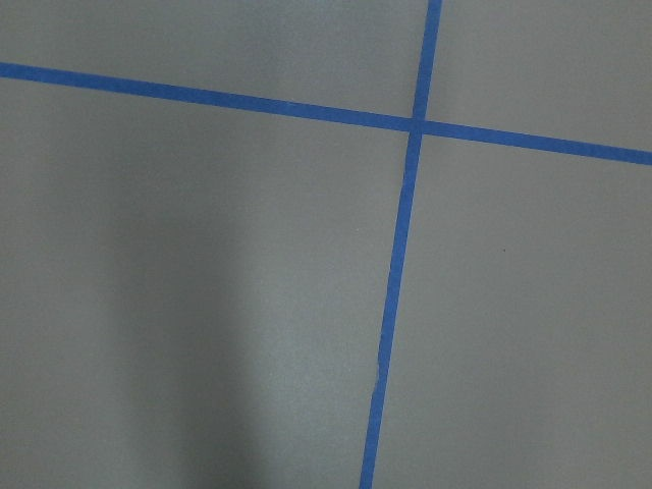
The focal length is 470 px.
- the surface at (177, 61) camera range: 0.329 m
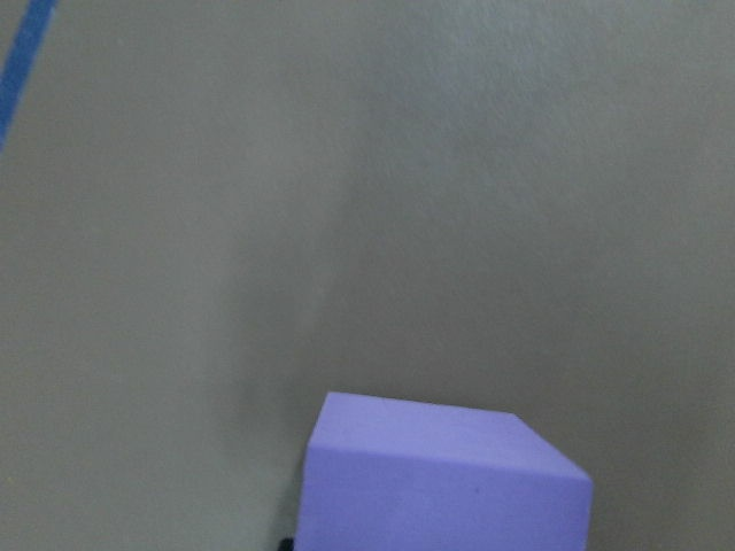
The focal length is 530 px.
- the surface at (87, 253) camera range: 0.184 m
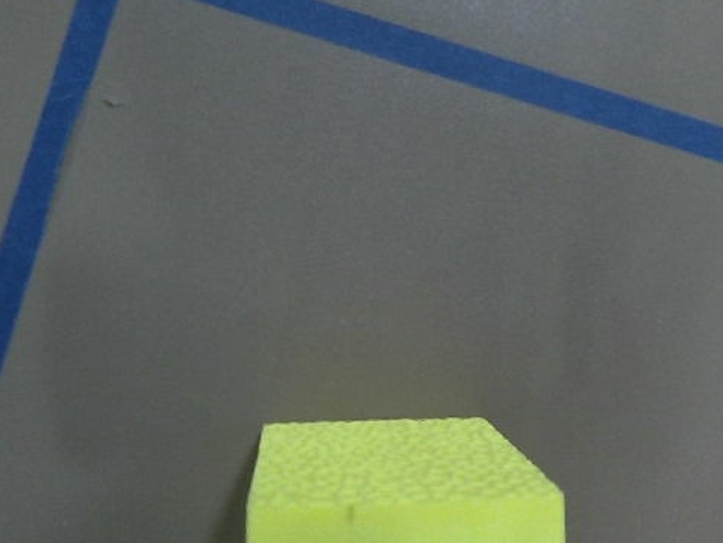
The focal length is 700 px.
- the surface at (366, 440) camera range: 0.170 m
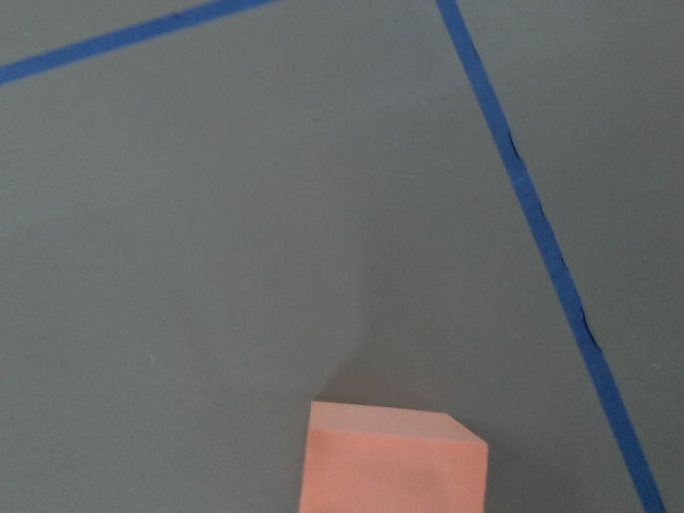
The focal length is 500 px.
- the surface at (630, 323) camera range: 0.242 m
